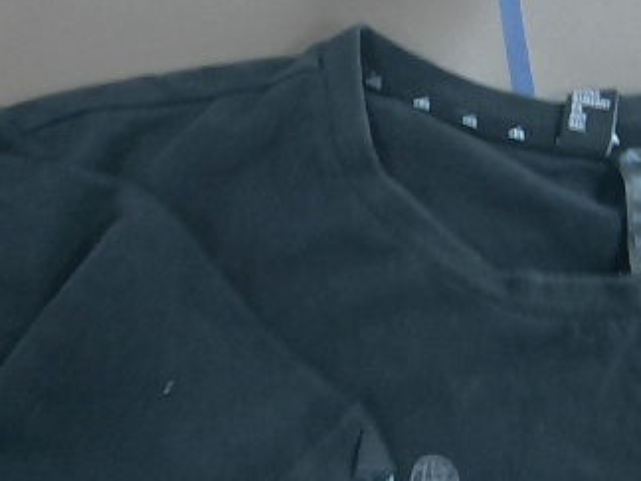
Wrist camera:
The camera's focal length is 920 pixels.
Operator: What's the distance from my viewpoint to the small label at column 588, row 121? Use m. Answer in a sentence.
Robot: The small label at column 588, row 121 has a depth from the camera of 0.380 metres.
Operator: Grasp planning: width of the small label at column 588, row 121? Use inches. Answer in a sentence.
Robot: For the small label at column 588, row 121, the width is 0.9 inches.
